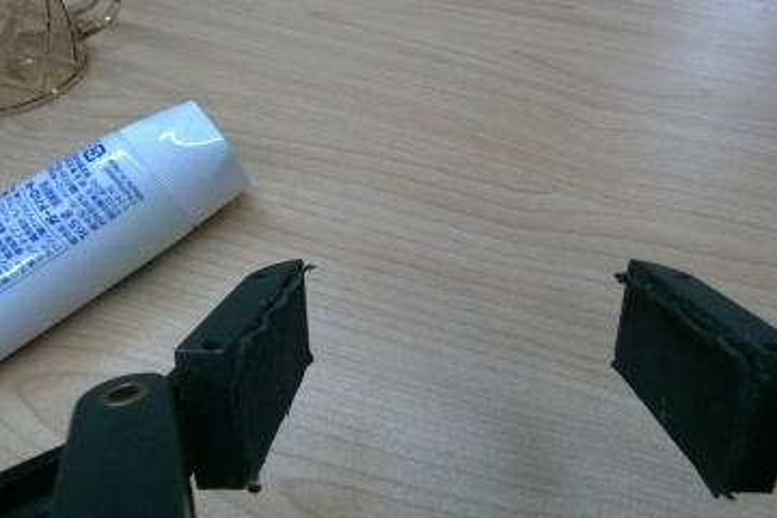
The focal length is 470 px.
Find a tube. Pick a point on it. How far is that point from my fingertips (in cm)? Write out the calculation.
Where the fingertips would meet: pixel (459, 286), depth ~ 11.2 cm
Tube: pixel (87, 221), depth ~ 13.7 cm
Ahead = object depth - fingertip depth = 13.7 - 11.2 = 2.5 cm
Right of the fingertips ~ -10.8 cm
Down from the fingertips ~ -1.8 cm
Total distance = sqrt(ahead**2 + right**2 + down**2) = sqrt(2.5**2 + (-10.8)**2 + (-1.8)**2) = 11.2 cm
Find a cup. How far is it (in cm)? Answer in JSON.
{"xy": [26, 35], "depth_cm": 19.7}
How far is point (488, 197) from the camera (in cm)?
18.7
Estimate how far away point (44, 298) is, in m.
0.136
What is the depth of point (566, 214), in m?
0.182
